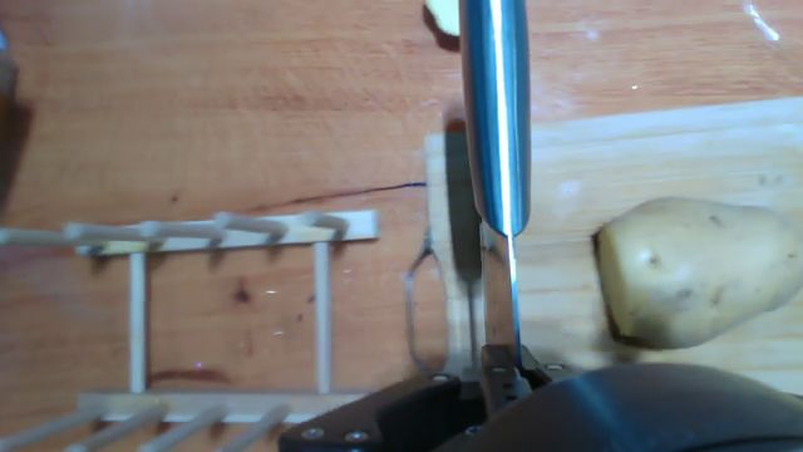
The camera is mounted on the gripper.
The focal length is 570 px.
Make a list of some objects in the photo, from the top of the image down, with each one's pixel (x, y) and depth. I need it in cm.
wooden cutting board: [586, 173], 37.4 cm
potato: [675, 273], 30.4 cm

